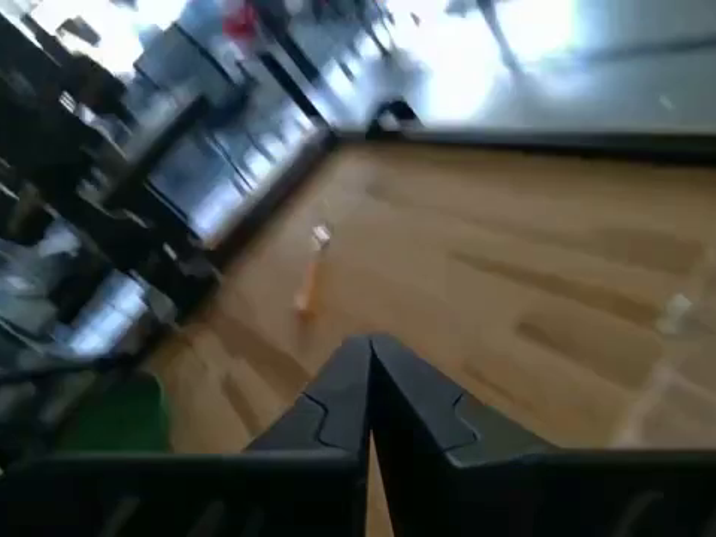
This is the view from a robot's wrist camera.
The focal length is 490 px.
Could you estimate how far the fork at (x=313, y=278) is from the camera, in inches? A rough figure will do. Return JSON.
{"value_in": 24}
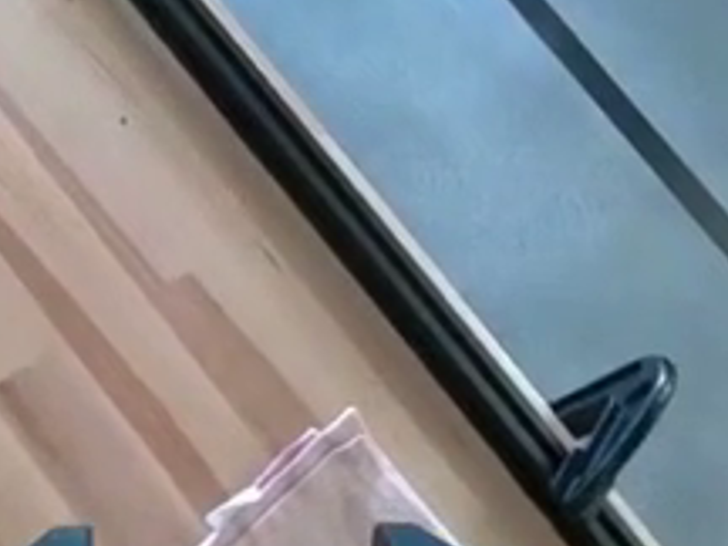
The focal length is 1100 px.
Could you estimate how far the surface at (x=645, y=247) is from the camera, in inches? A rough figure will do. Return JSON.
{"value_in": 77}
